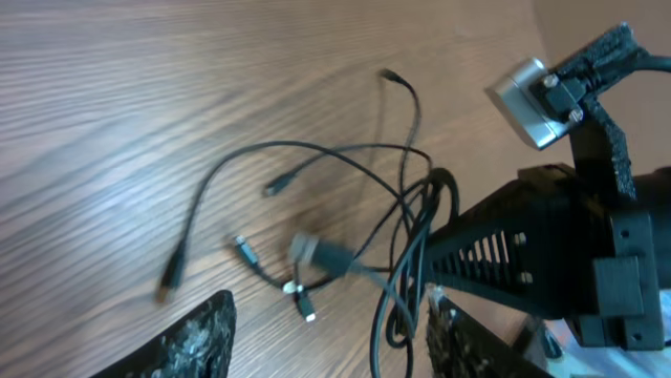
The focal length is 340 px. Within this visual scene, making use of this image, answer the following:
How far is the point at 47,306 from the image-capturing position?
218 mm

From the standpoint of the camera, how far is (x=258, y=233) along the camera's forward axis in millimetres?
311

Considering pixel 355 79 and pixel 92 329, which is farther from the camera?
pixel 355 79

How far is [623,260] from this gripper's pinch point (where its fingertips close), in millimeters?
126

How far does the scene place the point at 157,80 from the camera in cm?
27.3

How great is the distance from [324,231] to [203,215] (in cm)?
12.3

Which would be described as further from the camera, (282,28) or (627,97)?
(627,97)

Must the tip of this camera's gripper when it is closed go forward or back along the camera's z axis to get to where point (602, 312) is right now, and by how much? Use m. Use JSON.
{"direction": "forward", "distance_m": 0.048}

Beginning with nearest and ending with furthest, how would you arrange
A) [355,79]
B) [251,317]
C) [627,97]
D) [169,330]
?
[169,330] < [251,317] < [355,79] < [627,97]

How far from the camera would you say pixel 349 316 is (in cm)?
36.2

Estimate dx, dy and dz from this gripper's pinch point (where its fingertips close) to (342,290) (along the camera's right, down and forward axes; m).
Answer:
(0.007, 0.073, 0.265)

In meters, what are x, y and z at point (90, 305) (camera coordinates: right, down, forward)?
(-0.169, 0.079, 0.232)

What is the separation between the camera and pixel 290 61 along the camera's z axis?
352 millimetres

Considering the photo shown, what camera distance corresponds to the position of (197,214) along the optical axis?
0.921 feet

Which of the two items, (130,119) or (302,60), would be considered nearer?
(130,119)

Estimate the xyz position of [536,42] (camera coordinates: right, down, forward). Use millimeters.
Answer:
(440, -324, 744)

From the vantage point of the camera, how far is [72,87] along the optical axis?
0.24 metres

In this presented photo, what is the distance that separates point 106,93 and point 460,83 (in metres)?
0.48

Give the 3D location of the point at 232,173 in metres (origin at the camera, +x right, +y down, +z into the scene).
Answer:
(-0.093, -0.014, 0.302)

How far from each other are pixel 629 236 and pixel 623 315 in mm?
34

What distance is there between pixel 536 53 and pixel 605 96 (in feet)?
0.57

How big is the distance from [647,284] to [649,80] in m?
0.77

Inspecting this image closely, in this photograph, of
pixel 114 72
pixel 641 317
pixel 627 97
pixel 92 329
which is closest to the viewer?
pixel 641 317

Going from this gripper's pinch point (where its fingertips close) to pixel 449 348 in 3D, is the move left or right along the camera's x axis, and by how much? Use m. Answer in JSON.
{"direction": "right", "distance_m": 0.027}

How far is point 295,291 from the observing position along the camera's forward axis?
326mm

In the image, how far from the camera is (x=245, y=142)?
31.3 centimetres

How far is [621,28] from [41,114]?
1.087ft
